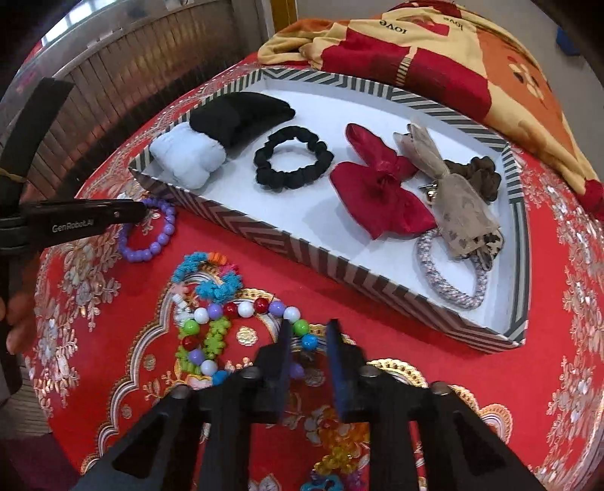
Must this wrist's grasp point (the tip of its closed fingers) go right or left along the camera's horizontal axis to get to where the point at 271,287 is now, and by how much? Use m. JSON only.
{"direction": "left", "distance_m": 0.021}

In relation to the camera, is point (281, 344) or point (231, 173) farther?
point (231, 173)

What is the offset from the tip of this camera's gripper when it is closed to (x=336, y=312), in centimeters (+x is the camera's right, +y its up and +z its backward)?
(1.8, 1.1, -0.3)

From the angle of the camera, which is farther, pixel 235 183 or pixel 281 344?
pixel 235 183

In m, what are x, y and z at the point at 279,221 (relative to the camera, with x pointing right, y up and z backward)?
(-0.017, 0.032, -0.159)

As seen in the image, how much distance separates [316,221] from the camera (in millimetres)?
157

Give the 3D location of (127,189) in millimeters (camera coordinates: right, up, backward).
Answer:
(-199, 89, -197)

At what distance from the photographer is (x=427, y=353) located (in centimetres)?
11.8

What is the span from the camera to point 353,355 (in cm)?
9.0

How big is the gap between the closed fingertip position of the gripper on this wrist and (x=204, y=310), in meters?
0.062

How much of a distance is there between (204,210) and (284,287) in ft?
0.244

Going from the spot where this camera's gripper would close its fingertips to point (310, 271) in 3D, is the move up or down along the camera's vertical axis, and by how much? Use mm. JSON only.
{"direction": "up", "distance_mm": 34}

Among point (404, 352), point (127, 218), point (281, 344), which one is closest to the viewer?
point (281, 344)

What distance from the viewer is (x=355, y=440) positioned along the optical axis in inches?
3.89

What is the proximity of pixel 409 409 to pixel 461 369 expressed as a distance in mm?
82

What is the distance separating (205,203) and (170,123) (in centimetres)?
25.6

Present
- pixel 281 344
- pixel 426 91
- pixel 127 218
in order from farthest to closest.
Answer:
pixel 426 91
pixel 127 218
pixel 281 344

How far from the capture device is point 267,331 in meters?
0.131

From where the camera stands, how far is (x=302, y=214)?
6.28 inches

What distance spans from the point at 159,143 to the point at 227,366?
0.193 m

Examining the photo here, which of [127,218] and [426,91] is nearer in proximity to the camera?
[127,218]

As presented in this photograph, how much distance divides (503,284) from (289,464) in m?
0.182

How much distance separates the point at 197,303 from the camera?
13.9 cm

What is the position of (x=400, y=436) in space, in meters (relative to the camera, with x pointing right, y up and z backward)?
(0.026, -0.045, -0.047)

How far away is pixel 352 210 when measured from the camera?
0.123 m

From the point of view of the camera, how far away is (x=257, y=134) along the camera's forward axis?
0.198 metres

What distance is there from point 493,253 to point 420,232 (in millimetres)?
68
